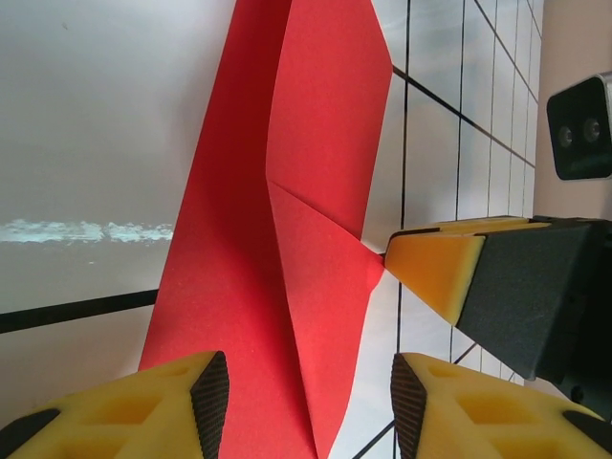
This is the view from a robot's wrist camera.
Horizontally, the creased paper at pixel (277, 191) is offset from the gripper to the left.
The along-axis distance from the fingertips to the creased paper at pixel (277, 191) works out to 6cm.
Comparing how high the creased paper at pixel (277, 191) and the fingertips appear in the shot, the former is higher.
